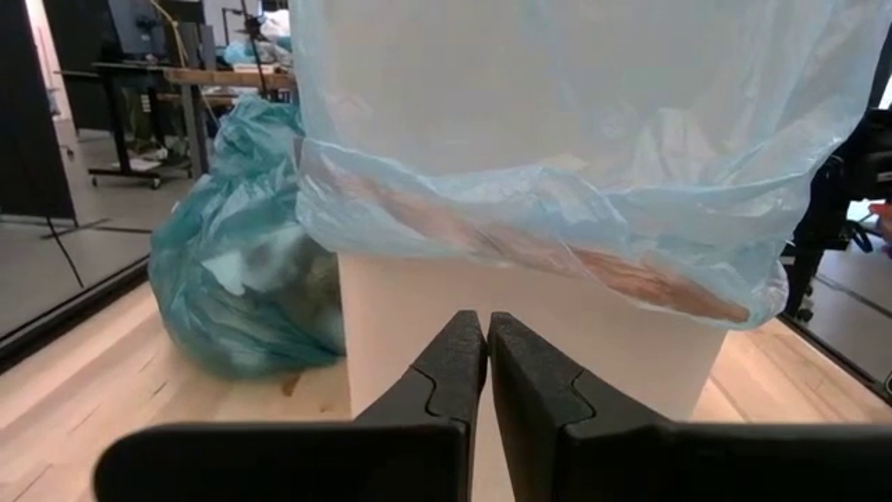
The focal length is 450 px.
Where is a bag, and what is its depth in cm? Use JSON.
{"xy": [590, 140], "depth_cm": 15.9}
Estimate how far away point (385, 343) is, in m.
0.196
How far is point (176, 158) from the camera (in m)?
3.393
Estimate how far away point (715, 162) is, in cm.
15.3
